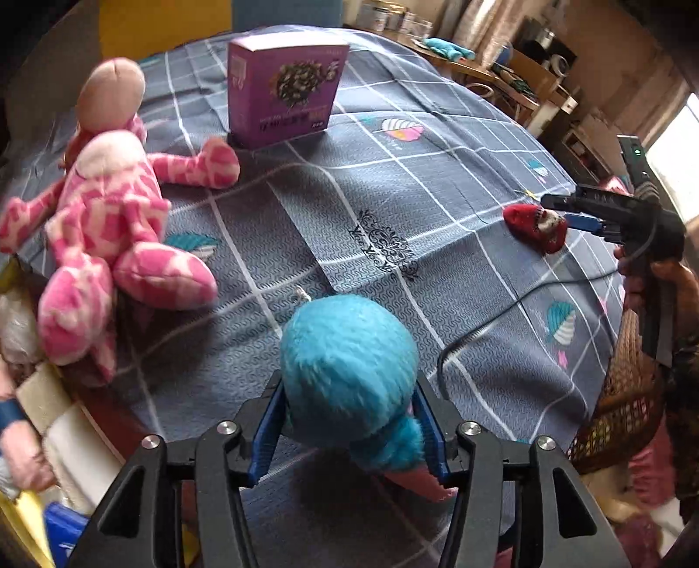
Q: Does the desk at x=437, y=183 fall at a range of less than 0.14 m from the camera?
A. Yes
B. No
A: B
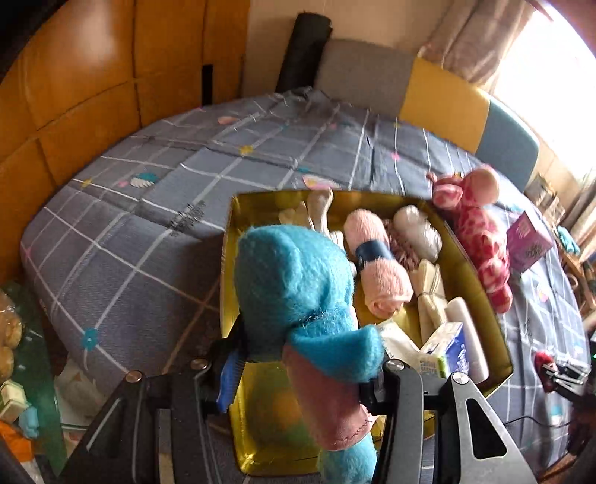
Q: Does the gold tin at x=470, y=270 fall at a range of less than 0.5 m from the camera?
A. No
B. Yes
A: B
